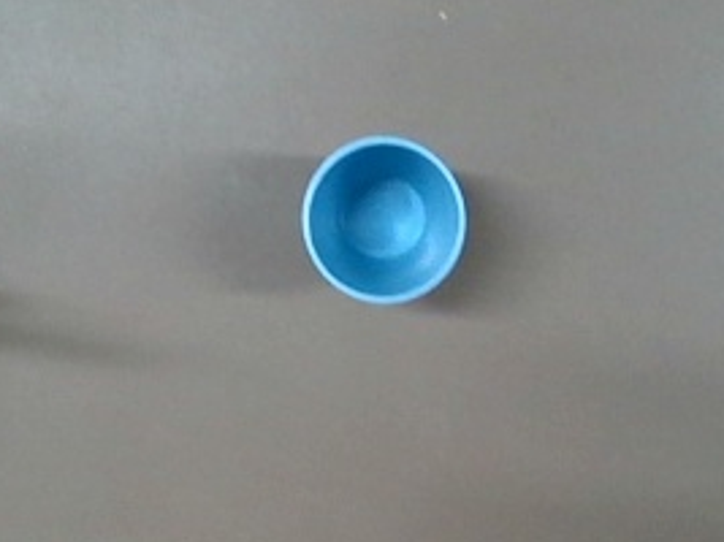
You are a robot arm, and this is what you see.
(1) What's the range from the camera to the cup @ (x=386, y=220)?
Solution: 59.3 cm
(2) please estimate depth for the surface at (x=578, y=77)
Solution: 60.8 cm
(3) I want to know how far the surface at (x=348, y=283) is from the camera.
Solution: 54.3 cm
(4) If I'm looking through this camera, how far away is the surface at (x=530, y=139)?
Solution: 61.1 cm
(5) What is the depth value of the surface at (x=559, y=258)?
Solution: 61.5 cm
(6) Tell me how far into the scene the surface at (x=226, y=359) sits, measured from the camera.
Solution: 61.9 cm
